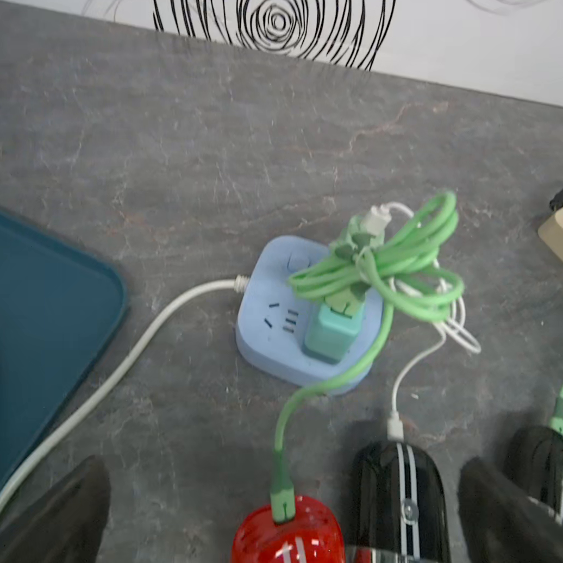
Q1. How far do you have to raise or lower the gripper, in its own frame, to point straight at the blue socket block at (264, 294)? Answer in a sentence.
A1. The TCP, moving up or down in the end effector's frame to center on the blue socket block at (264, 294), needs to go 0.047 m down.

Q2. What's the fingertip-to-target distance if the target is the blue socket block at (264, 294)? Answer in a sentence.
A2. Right now, the blue socket block at (264, 294) is 0.164 m from the gripper tips.

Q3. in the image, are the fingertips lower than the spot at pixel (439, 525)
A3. No.

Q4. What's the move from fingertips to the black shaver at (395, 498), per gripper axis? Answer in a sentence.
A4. The hand-frame displacement from the fingertips to the black shaver at (395, 498) is 0.062 m right, 0.115 m down and 0.064 m forward.

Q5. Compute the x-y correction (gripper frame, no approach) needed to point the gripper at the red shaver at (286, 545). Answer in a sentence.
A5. Aligning the claw with the red shaver at (286, 545) in the gripper's frame takes 0.001 m right and 0.088 m down.

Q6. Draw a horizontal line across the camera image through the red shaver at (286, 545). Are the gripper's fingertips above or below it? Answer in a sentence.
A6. In the camera image, the gripper's fingertips are above the red shaver at (286, 545).

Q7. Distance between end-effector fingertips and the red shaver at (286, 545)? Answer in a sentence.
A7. The Euclidean distance from the gripper fingertips to the red shaver at (286, 545) is 0.092 m.

